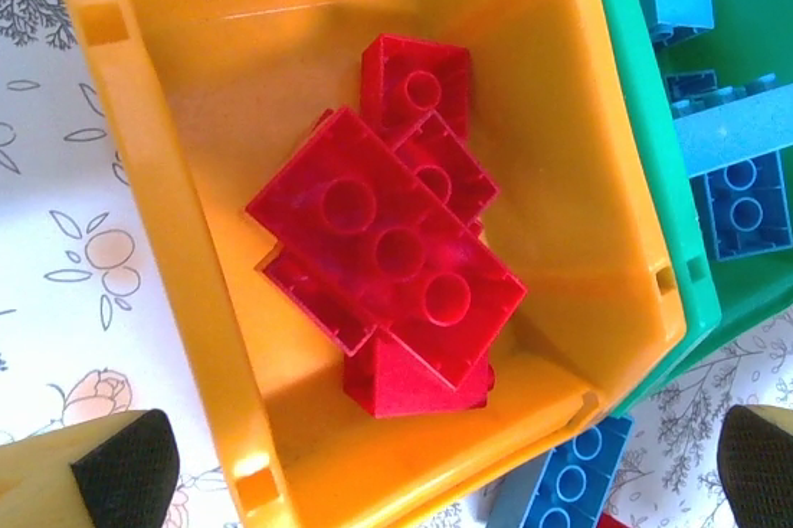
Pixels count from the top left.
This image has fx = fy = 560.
Question: Given the gripper's current pointing direction, how far ahead of the fingertips is the green container seen at (632, 98)?
Answer: Along the tool axis, the green container seen at (632, 98) sits beyond the tool tip by 3.2in.

Question: Given the gripper's current pointing direction, how far ahead of the fingertips is the blue lego seen at (562, 504)?
Answer: Along the tool axis, the blue lego seen at (562, 504) sits beyond the tool tip by 2.9in.

Question: Based on the wrist camera, what up or down move of the end effector aligns it with the blue lego seen at (562, 504)?
Answer: Viewed through the wrist-mounted camera, the blue lego seen at (562, 504) is displaced vertically from the gripper's boresight by 4.4in down.

Question: Move the end effector until it points at the green container seen at (632, 98) — how far in each direction, sideways and vertical?
Answer: The planar move that aligns the end effector with the green container seen at (632, 98) is 2.0in right and 1.5in up.

Question: To grab the blue lego seen at (562, 504), do I steer left or right?
Answer: The side of the gripper that the blue lego seen at (562, 504) is on is the right.

